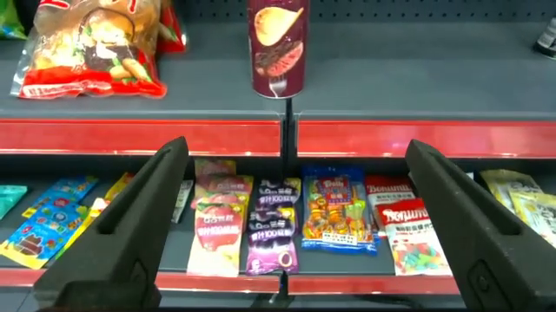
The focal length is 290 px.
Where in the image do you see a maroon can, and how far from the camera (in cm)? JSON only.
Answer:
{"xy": [277, 48], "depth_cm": 29.3}

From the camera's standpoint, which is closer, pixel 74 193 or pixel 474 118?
pixel 474 118

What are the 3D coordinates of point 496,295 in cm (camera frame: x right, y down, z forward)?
(5.6, 3.5, 7.4)

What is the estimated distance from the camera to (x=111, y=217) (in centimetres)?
8.1

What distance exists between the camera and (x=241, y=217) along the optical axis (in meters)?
0.65

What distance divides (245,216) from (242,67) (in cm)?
38.4

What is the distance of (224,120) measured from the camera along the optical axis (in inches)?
12.04

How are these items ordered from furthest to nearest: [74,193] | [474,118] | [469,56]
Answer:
[74,193] > [469,56] > [474,118]

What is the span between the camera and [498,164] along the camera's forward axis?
2.563 feet

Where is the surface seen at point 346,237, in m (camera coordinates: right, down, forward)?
(0.147, 0.167, 0.622)

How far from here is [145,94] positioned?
0.34 m

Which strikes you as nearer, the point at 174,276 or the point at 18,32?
the point at 18,32

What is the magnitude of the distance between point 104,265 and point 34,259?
2.637ft

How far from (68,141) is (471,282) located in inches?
15.42

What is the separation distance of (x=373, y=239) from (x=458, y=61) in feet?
1.27

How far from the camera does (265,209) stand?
691 mm

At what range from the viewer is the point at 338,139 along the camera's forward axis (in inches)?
12.15

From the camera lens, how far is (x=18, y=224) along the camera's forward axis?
71.1cm

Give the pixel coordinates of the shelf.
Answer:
[419, 134]
